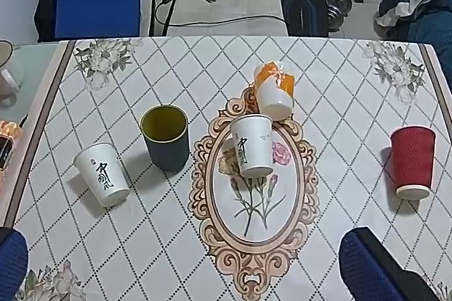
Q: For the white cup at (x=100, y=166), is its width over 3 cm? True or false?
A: true
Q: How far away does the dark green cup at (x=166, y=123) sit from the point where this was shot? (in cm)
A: around 58.8 cm
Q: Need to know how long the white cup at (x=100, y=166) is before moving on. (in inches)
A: around 3.8 in
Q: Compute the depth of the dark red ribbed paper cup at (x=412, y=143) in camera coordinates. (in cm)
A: around 53.8 cm
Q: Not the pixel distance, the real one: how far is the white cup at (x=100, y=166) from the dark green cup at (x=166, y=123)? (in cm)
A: around 12.0 cm
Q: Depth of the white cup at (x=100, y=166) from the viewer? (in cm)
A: around 57.5 cm
